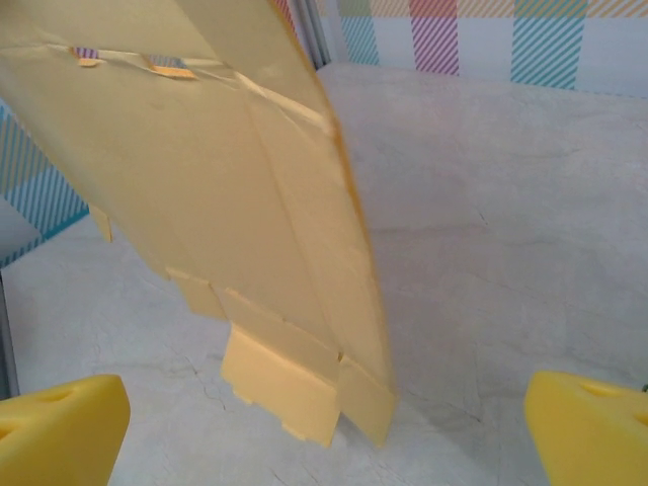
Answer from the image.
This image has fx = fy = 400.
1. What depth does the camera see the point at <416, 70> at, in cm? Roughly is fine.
About 69 cm.
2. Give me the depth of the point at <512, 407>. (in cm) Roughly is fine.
About 26 cm.
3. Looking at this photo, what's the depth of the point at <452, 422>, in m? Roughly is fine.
About 0.27 m.
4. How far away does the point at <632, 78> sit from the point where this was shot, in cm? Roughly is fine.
About 46 cm.
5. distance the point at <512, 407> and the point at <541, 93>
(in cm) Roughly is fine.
About 43 cm.
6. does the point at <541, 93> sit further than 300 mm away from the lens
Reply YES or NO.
YES.
